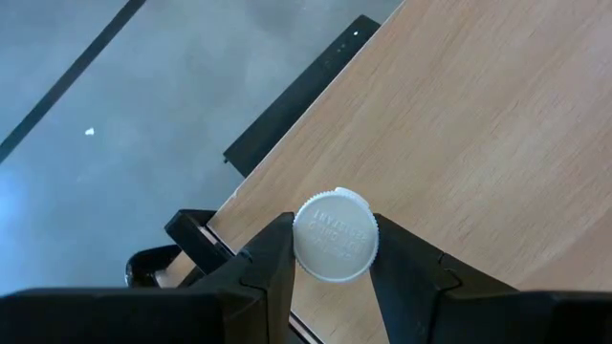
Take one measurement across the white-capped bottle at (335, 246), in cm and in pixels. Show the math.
Actual size ≈ 2.7 cm
Edge pixels: (335, 189), (335, 282)
Size in the image = 282 - 189 = 93 px
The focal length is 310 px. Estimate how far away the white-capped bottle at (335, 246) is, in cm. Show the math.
Depth = focal length * actual size / size in the image = 310 * 2.7 / 93 = 9.0 cm
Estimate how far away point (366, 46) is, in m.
0.16
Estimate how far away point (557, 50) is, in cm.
14.5
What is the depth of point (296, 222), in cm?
9.1
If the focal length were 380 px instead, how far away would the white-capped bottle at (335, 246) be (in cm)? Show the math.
Depth = focal length * actual size / size in the image = 380 * 2.7 / 93 = 11.0 cm
